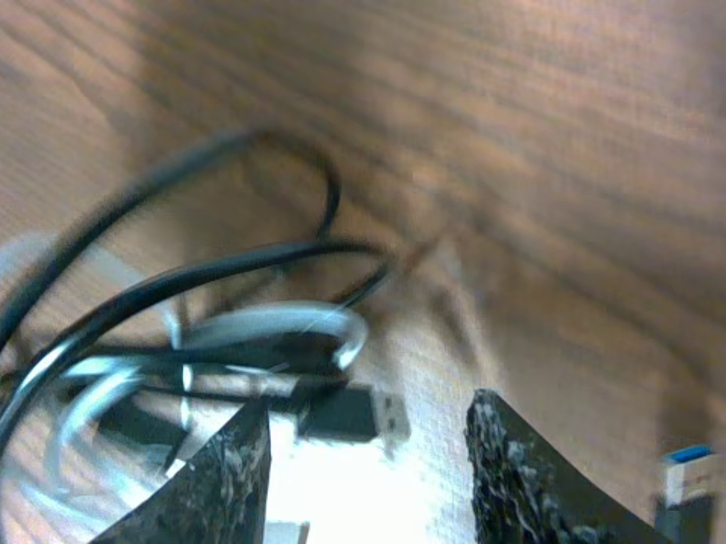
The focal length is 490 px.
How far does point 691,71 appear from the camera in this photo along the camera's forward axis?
16.8 cm

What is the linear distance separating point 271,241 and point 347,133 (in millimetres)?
53

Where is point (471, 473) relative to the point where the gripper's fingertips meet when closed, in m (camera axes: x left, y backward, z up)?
(-0.038, -0.072, -0.034)

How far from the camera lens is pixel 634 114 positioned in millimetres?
171

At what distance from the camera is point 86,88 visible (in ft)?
0.782

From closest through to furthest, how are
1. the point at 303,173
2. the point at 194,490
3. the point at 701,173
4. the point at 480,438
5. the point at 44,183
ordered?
the point at 194,490
the point at 480,438
the point at 701,173
the point at 303,173
the point at 44,183

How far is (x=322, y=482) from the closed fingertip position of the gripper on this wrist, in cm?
9.6

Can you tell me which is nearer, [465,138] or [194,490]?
[194,490]

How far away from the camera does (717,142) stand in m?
0.163

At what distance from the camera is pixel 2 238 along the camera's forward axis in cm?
23.8

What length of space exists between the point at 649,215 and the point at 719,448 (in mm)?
76

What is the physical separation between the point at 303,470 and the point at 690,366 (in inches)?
5.37

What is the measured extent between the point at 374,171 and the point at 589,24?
9.5cm

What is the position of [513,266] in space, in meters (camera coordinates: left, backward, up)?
(-0.053, -0.174, 0.002)

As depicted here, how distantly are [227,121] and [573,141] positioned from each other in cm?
14.2

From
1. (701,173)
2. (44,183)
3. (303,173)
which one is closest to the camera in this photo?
(701,173)

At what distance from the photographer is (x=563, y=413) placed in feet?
0.533

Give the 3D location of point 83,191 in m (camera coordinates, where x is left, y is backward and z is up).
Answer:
(0.132, -0.229, 0.038)

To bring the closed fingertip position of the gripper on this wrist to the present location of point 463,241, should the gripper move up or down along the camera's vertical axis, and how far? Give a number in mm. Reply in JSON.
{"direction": "up", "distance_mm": 46}

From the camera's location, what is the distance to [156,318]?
0.208 meters

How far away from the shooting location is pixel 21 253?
0.766 ft

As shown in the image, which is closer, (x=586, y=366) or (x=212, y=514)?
(x=212, y=514)

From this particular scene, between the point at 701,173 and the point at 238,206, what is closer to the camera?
the point at 701,173

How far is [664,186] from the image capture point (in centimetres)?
16.5

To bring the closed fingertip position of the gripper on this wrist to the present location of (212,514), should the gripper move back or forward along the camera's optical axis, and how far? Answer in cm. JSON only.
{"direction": "back", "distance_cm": 3.0}

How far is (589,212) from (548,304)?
0.035 meters

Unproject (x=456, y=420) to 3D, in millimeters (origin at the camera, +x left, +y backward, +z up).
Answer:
(-32, -171, -52)
